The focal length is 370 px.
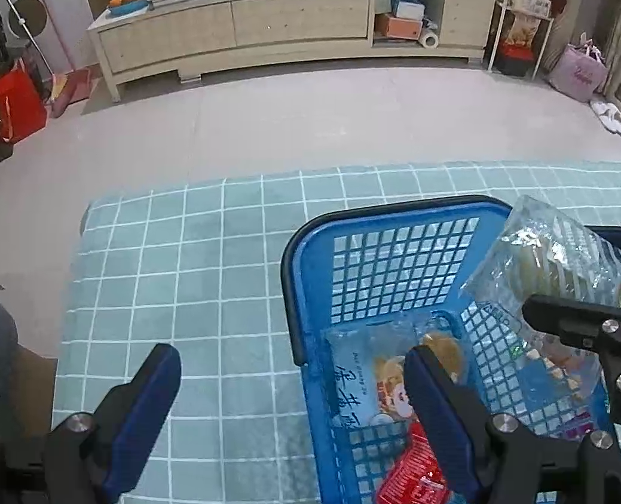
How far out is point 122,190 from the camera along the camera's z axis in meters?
1.020

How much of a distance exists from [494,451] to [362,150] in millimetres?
1098

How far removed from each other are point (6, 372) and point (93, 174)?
868 mm

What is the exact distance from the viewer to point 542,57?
1.370 metres

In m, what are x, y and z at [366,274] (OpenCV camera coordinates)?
(0.041, 0.016, 0.267)

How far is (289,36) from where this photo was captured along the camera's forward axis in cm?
125.2

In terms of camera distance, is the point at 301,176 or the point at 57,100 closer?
the point at 301,176

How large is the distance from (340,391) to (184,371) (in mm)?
136

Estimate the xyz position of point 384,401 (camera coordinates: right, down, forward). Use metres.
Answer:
(0.053, 0.105, 0.241)

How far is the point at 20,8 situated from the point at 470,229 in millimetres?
1964

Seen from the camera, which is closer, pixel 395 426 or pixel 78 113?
pixel 395 426

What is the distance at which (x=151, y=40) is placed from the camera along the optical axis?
1.137 metres

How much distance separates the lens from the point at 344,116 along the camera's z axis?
119.7 cm

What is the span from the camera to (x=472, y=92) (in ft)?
4.327

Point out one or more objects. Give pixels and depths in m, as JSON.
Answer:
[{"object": "red packet", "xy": [413, 481], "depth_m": 0.235}, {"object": "teal checked mat", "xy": [195, 278], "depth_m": 0.346}, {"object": "long cabinet", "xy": [284, 21], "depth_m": 1.196}, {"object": "blue plastic basket", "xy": [379, 263], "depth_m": 0.260}]

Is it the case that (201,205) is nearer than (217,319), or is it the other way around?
(217,319)

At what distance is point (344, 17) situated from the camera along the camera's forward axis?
3.991 feet

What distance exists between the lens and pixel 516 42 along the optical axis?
129.7 cm
